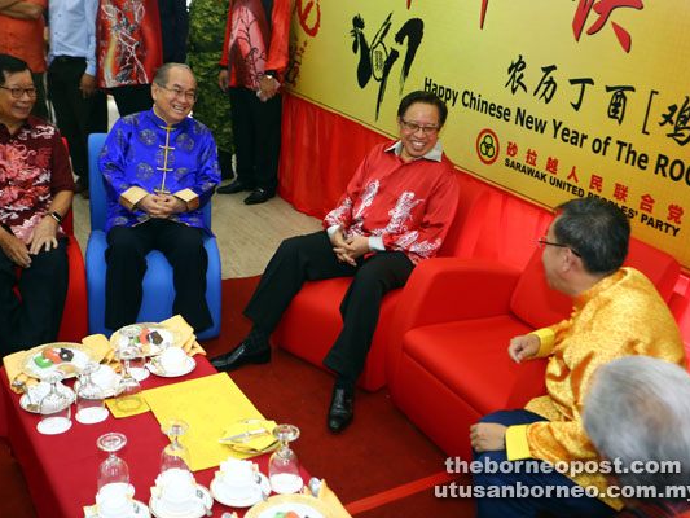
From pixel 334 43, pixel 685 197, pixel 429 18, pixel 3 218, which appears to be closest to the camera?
pixel 685 197

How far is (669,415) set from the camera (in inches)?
41.7

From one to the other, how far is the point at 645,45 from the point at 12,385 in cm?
230

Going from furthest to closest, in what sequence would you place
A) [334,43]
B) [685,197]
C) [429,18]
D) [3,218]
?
[334,43] → [429,18] → [3,218] → [685,197]

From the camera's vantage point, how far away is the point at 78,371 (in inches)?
77.1

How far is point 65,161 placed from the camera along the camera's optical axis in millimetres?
2822

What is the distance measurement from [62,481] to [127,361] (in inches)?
19.0

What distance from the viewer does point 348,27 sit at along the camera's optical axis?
13.1ft

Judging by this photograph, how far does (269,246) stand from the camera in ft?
13.4

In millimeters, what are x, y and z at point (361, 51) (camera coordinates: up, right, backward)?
(1206, 97, -3888)

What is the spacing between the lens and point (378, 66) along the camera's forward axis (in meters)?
3.74

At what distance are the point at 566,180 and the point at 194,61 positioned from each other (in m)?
3.11

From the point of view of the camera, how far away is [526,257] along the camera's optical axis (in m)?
2.89

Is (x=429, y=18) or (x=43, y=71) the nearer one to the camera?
(x=429, y=18)

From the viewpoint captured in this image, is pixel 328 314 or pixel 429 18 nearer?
pixel 328 314

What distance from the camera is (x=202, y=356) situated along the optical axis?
2.17 meters

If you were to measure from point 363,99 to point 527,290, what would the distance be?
73.2 inches

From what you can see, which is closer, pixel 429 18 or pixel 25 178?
pixel 25 178

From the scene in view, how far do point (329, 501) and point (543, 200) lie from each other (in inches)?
67.6

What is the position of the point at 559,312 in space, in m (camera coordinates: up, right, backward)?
(-0.19, 0.76, -2.37)

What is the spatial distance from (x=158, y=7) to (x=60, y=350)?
2.71 m

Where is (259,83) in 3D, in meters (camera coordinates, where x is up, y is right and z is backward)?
(1.16, -0.56, -4.40)

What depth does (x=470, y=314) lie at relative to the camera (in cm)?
254
